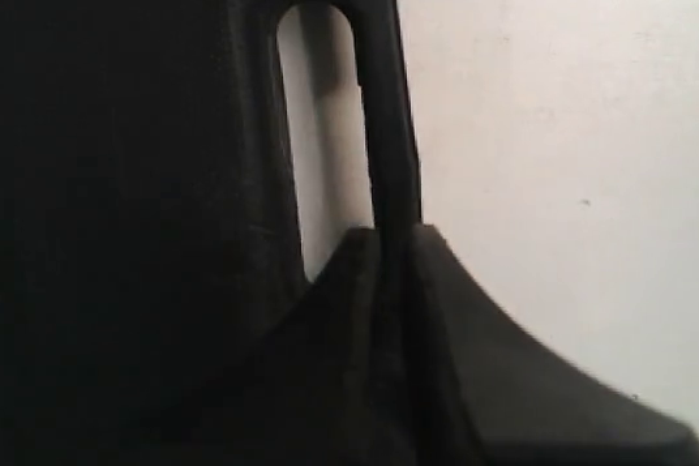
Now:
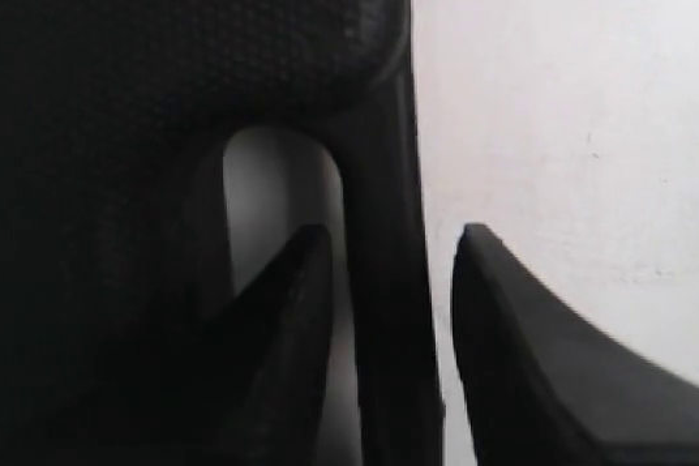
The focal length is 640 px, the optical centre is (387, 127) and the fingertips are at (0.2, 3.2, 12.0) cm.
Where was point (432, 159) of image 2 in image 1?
[407, 34]
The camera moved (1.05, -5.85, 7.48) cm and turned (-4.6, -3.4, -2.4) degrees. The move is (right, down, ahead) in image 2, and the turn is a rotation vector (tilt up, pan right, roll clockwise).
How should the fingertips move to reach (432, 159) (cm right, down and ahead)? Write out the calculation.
Match in image 1: (407, 34)
Lens distortion: small
Corrected for the turn = (407, 34) rotated by (4.6, 3.4, 2.4) degrees = (451, -18)
Parallax in y = -18 - 159 = -177 px
Pixels from centre = -18 - 127 = -145 px
Depth = (focal length * move down - pixels from centre * move ahead) / parallax = (640 * (-5.85) - (-145) * 7.48) / (-177) = (-3744 - (-1084.6)) / (-177) = -2659.4 / (-177) = 15.0 cm
Right of the camera = (x - centre x) * depth / focal length = (432 - 387) * 15.0 / 640 = 1.1 cm
Down from the camera = (y - centre y) * depth / focal length = (159 - 127) * 15.0 / 640 = 0.8 cm
Offset = (right, down, depth) - fingertips = (1.1, 0.8, 15.0) - (0.2, 3.2, 12.0) = (0.9, -2.4, 3.0) cm
If I closed now, would that point be between the fingertips? no
